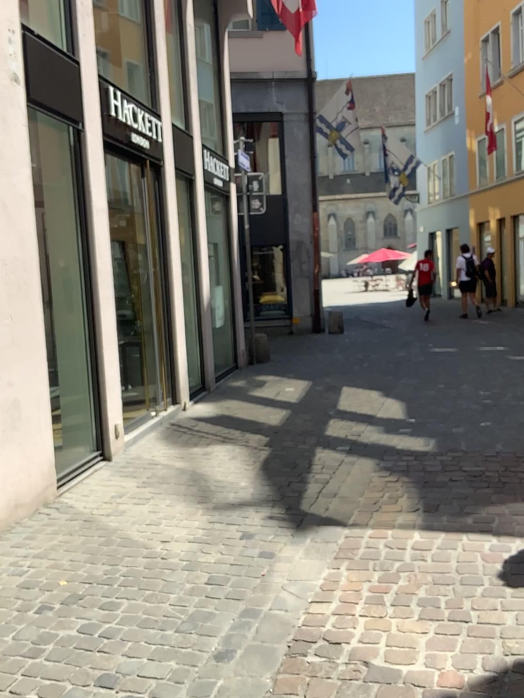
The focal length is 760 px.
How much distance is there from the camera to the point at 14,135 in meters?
4.16

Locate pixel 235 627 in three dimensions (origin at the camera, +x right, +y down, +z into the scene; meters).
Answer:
(-0.10, 1.06, 2.90)

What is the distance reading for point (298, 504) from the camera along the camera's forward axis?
4.25 meters

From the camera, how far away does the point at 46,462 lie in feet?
14.8

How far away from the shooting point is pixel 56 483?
190 inches

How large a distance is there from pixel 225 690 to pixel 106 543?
150cm

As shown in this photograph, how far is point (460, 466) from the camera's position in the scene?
4.67 meters

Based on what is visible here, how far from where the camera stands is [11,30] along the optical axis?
419cm

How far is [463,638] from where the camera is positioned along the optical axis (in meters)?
2.66

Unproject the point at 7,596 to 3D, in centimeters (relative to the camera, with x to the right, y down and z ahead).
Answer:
(-107, 104, 322)

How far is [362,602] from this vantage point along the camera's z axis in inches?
118

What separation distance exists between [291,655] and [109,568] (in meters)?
1.17

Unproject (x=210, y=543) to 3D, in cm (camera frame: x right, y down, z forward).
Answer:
(-25, 96, 377)

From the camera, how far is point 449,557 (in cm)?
337
